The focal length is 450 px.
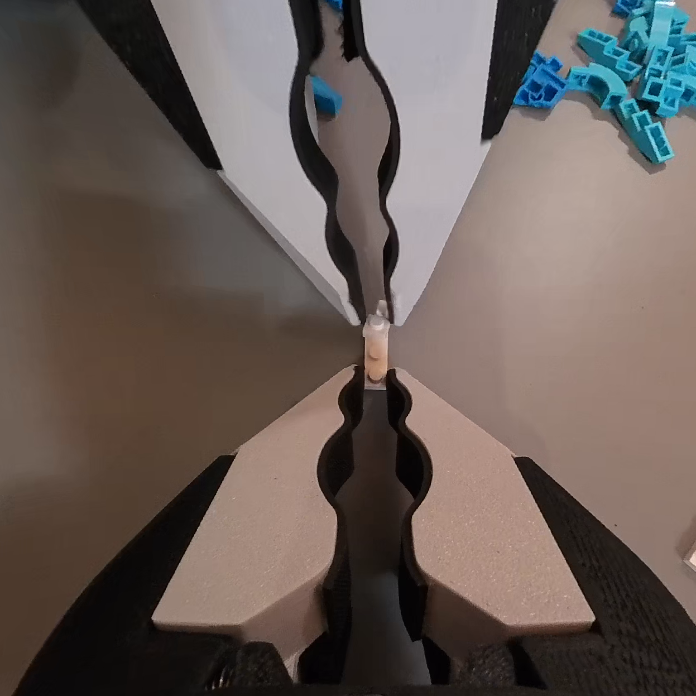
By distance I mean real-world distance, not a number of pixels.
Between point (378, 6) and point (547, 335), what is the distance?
0.372 feet

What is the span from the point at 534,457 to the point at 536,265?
0.248 ft

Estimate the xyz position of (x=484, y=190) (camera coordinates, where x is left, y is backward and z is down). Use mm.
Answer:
(-57, -191, -62)

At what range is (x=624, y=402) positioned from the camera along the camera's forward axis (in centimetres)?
15.1

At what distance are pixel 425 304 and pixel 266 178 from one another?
76 millimetres

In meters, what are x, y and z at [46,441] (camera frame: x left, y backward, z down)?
(0.096, -0.149, 0.032)

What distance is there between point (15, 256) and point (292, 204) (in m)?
0.123

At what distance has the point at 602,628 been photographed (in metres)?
0.056

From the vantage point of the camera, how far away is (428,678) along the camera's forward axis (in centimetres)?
11.6

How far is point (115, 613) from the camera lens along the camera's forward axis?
6.3 cm

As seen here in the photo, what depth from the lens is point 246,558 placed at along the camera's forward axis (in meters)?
0.071

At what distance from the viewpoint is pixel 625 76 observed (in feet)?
0.698

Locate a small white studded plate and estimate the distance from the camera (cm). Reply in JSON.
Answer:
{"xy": [375, 356], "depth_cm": 15.3}

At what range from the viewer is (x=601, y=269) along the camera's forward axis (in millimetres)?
174

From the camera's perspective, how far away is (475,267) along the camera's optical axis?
17.5cm
